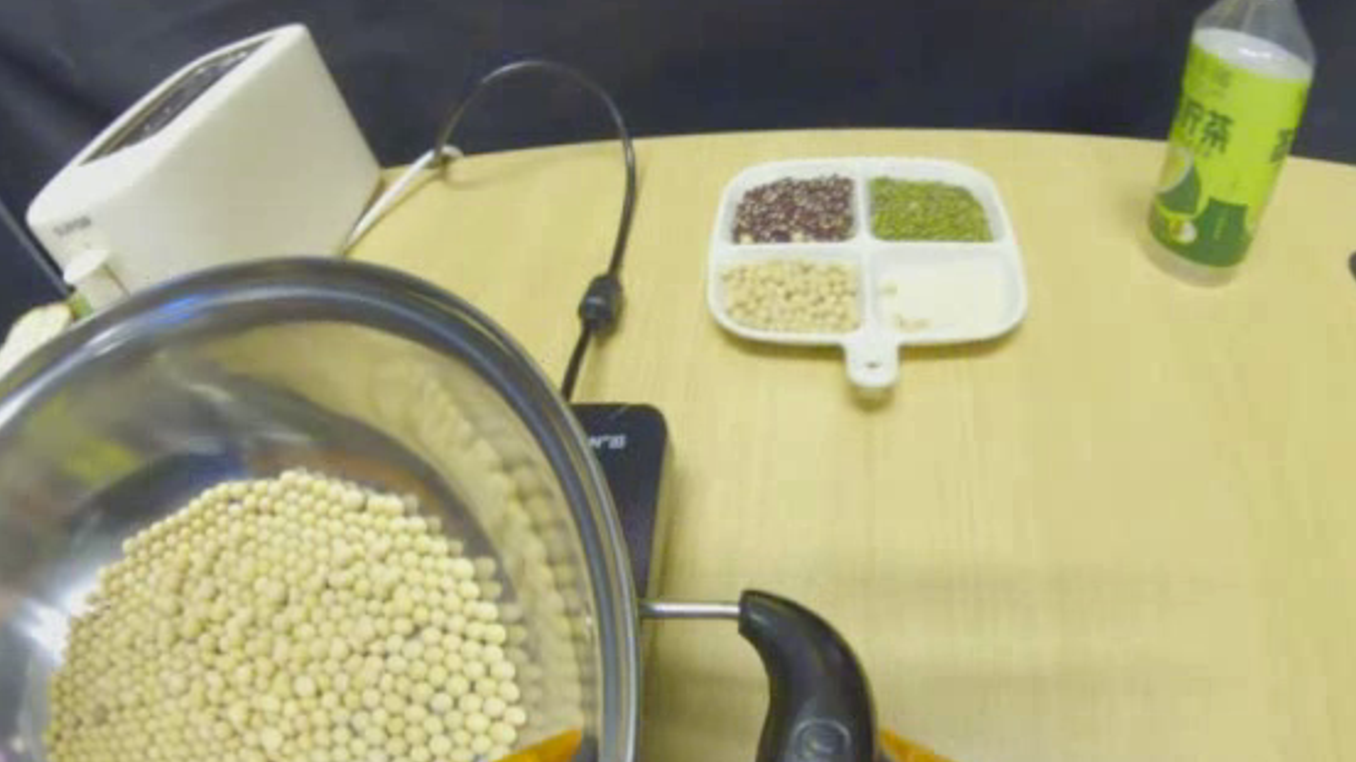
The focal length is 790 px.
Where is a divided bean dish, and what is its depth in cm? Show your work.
Position in the image: (866, 251)
Opposite edges: (707, 274), (1026, 274)
Span in the image = 1026 − 707 = 319 px
Actual span ≈ 16.3 cm
Distance from the camera = focal length × actual span ÷ span in the image = 790 × 16.3 ÷ 319 = 40.4 cm
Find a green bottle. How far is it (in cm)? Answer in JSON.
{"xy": [1224, 116], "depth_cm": 28.0}
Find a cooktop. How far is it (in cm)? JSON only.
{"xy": [626, 459], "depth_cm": 27.8}
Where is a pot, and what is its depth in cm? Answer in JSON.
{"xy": [185, 398], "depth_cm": 22.0}
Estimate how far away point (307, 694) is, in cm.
18.9
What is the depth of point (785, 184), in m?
0.433
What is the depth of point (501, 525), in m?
0.198
